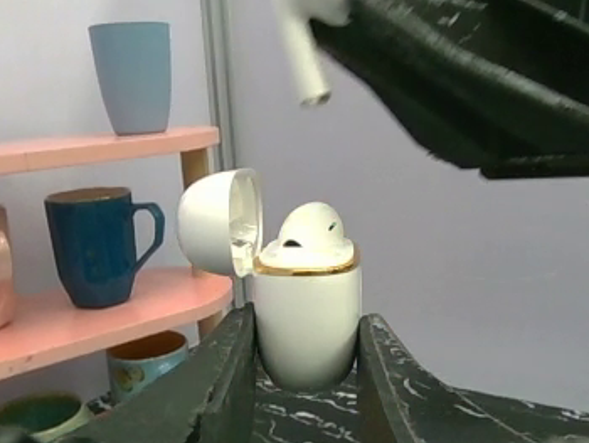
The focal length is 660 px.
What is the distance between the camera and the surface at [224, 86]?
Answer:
103.5 cm
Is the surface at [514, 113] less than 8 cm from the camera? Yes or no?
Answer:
no
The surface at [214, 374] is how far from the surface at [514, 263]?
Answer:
79.5 cm
